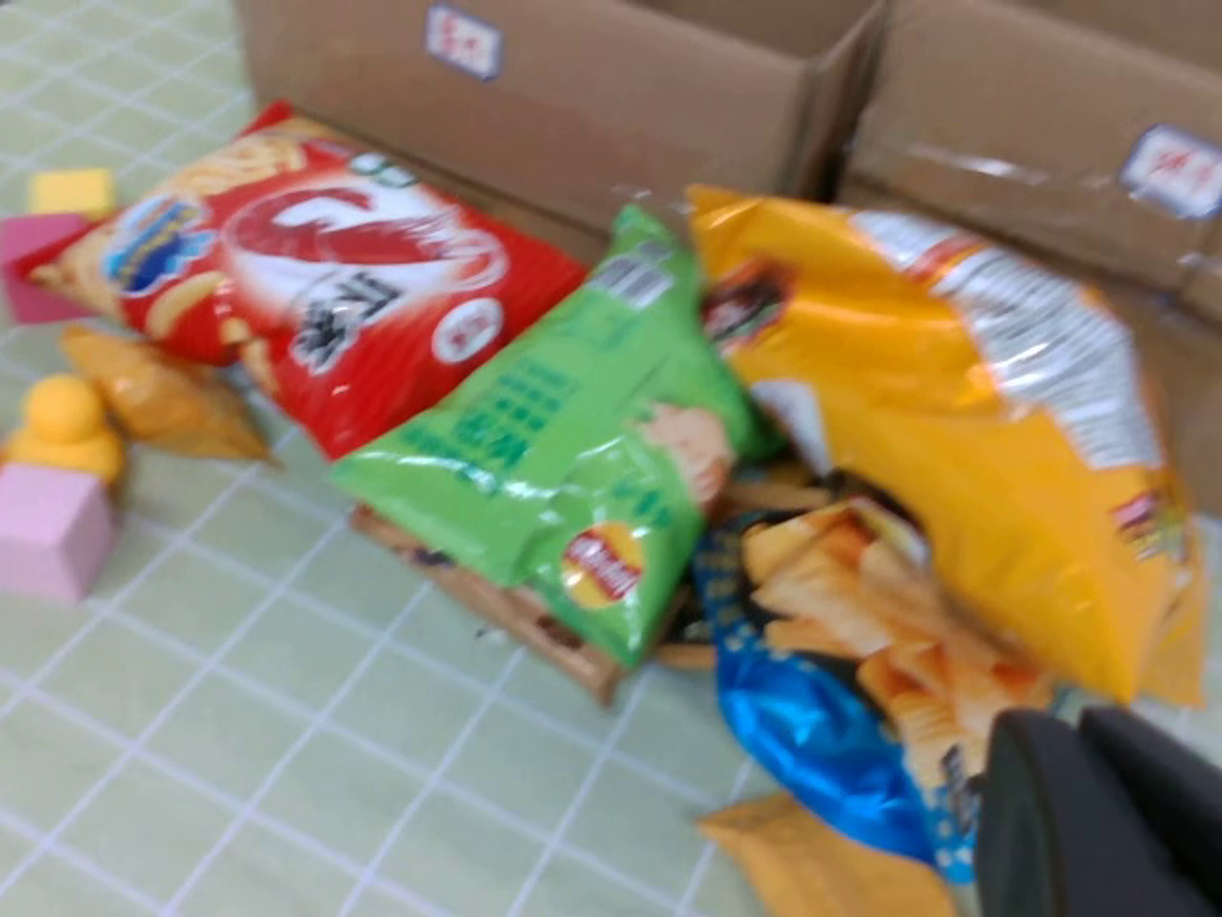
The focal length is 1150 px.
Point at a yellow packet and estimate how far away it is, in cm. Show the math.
Pixel: (172, 402)
Edge pixels: (68, 363), (262, 439)
Size in the image = √((262 − 68)² + (439 − 363)²) = 208 px
Real size ≈ 8.1 cm
Depth = focal length × real size / size in the image = 1150 × 8.1 / 208 = 44.8 cm
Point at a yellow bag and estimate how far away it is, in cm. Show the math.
Pixel: (927, 363)
Edge pixels: (760, 199), (1203, 612)
Size in the image = √((1203 − 760)² + (612 − 199)²) = 606 px
Real size ≈ 19.9 cm
Depth = focal length × real size / size in the image = 1150 × 19.9 / 606 = 37.8 cm
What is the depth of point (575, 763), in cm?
40.9
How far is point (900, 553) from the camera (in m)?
0.398
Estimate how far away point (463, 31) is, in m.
0.522
